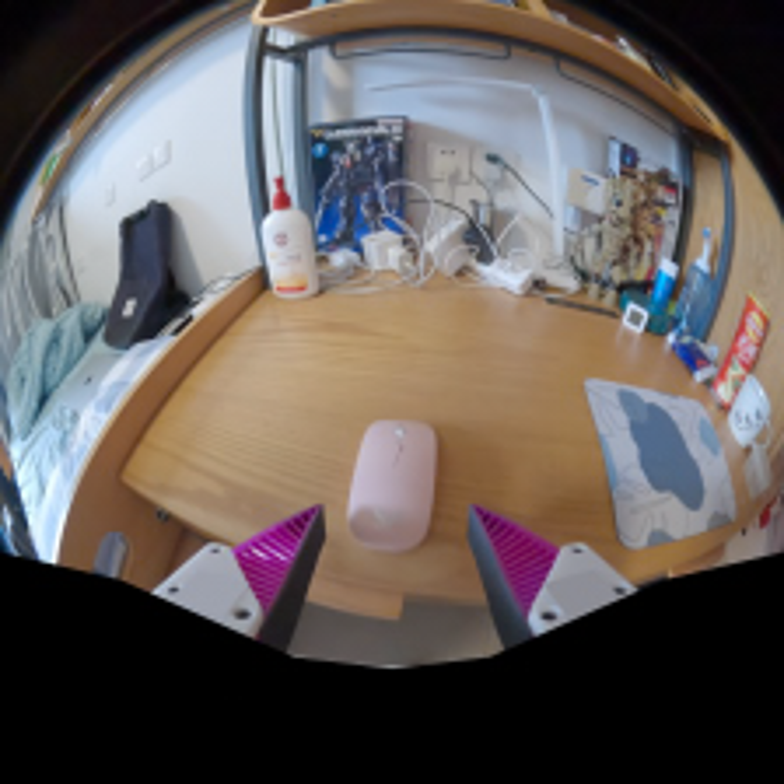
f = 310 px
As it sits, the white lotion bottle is 15.4 centimetres tall.
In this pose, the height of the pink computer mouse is 2.4 centimetres.
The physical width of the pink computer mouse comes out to 5.5 centimetres.
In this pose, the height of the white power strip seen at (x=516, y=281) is 4.0 centimetres.
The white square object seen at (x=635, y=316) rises 3.6 centimetres from the table.
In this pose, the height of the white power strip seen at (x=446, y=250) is 10.2 centimetres.
